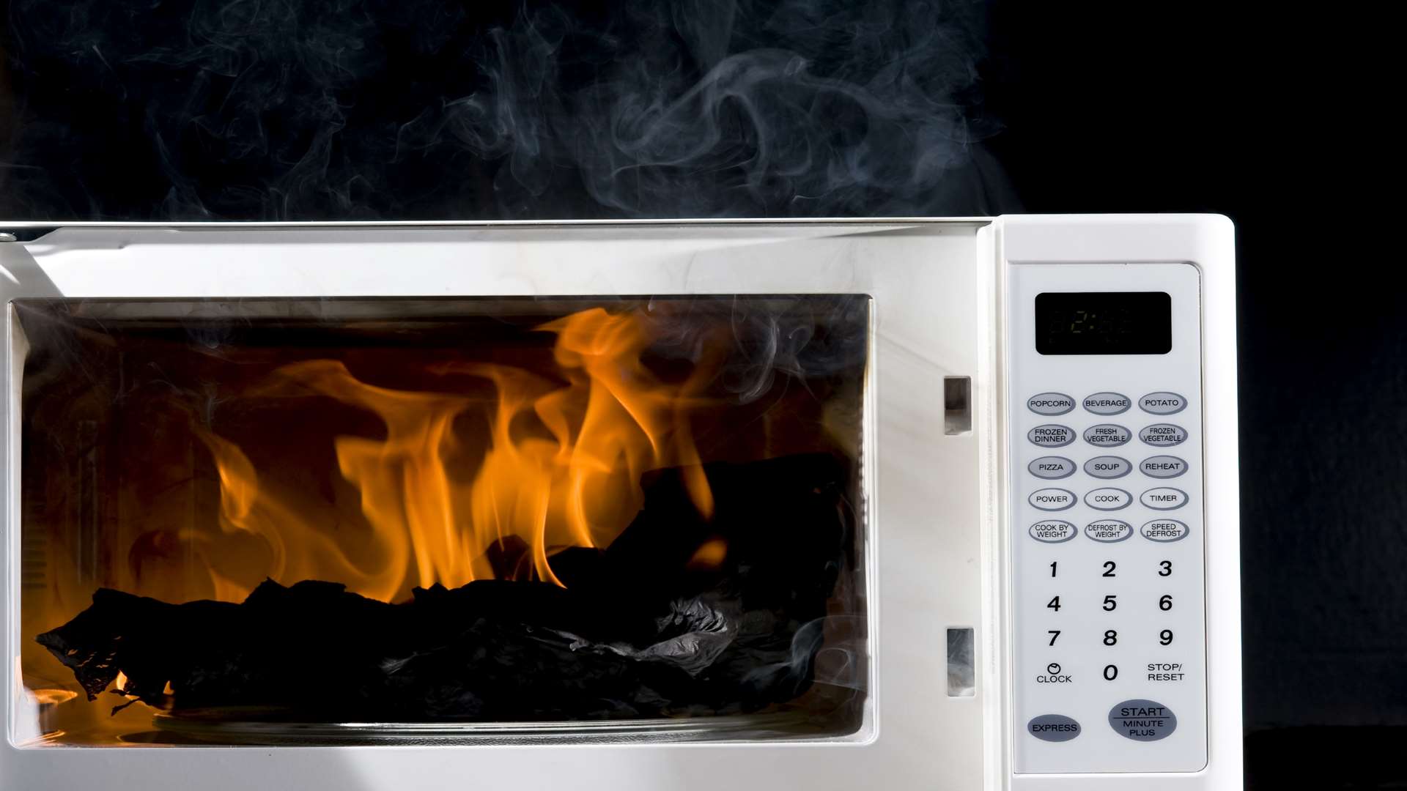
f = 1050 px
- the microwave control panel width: 0.076 meters
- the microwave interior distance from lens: 0.434 meters
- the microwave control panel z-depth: 0.398 meters
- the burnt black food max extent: 0.306 meters
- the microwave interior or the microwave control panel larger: the microwave interior
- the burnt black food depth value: 0.424 meters
